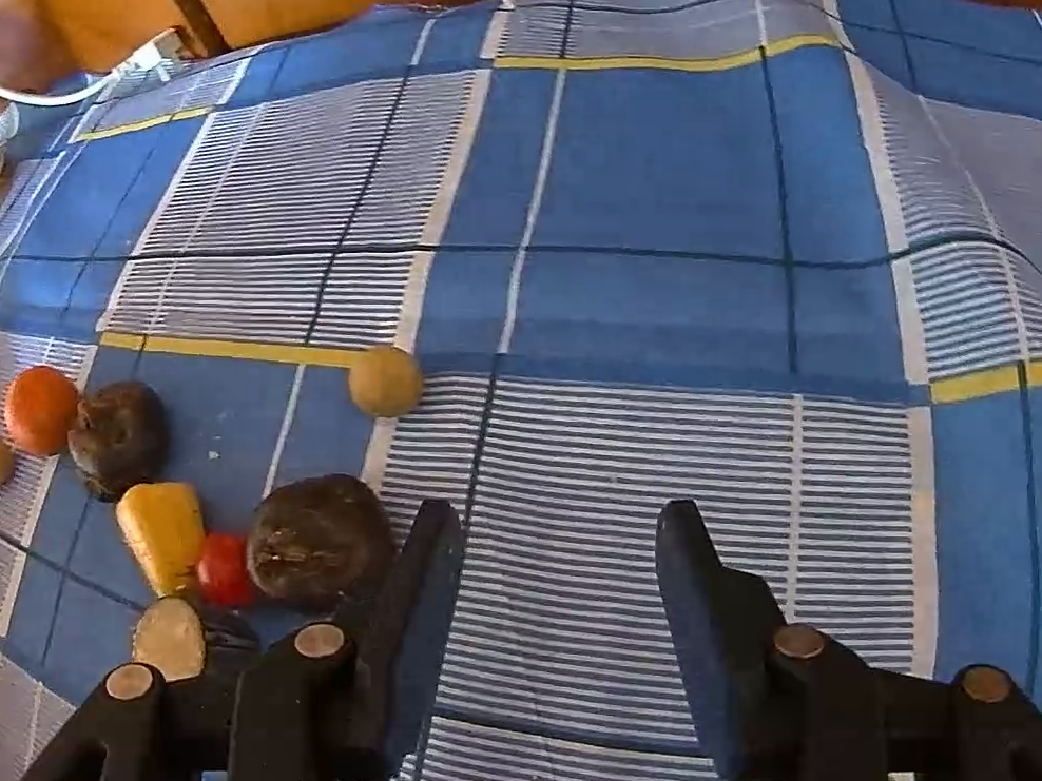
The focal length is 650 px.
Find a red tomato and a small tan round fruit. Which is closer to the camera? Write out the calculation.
Red tomato: pixel (222, 571), depth ≈ 17.2 cm
Small tan round fruit: pixel (386, 381), depth ≈ 20.2 cm
Depths: 17.2 < 20.2
Closer to the camera: red tomato
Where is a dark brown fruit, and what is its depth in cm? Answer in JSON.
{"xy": [321, 542], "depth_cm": 16.9}
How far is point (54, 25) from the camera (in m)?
0.361
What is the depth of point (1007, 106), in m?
0.230
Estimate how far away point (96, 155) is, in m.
0.345
